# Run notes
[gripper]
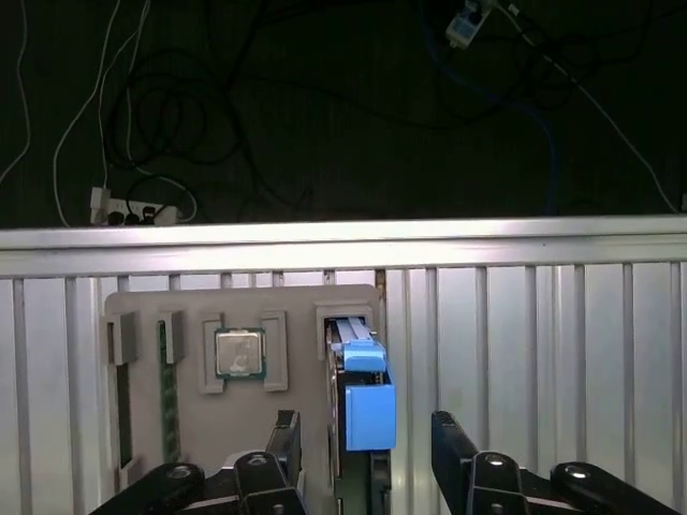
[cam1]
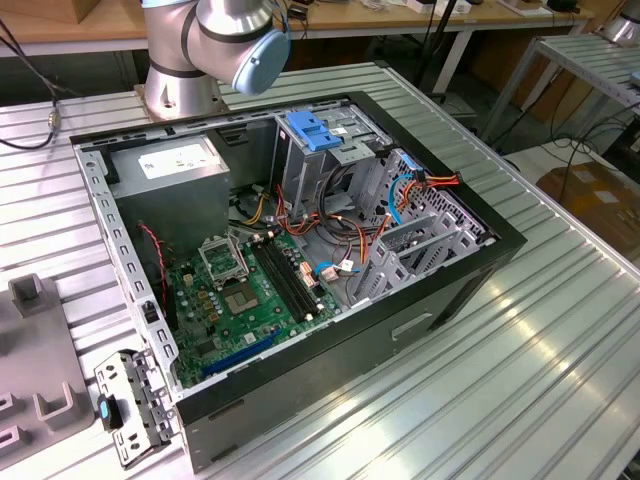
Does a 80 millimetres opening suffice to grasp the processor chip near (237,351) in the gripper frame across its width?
Yes.
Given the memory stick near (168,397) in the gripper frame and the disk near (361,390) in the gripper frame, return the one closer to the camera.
disk
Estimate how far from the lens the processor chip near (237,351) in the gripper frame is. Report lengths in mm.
312
